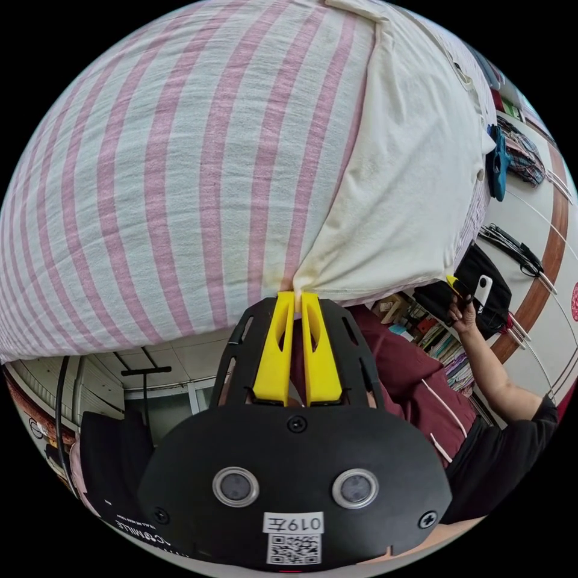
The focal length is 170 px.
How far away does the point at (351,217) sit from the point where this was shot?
Depth: 14.9 centimetres.
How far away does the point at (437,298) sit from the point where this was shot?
Depth: 123.2 centimetres.
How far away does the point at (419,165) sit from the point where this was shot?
Depth: 14.8 centimetres.
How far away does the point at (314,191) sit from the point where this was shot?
Depth: 13.3 centimetres.
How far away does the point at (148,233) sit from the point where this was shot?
Depth: 8.9 centimetres.
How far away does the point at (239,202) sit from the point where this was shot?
Depth: 11.2 centimetres.
